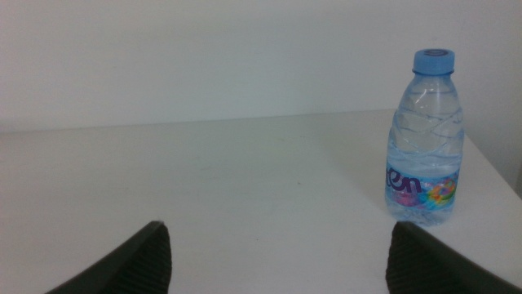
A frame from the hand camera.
Moving forward 0.27 m along where it's aimed, does the hand stay short of the bottle near (424, 140)?
Options: Yes | No
No
How far left or right of the fingertips is the bottle near (424, 140)?
Options: right 0.13 m | left 0.13 m
right 0.13 m
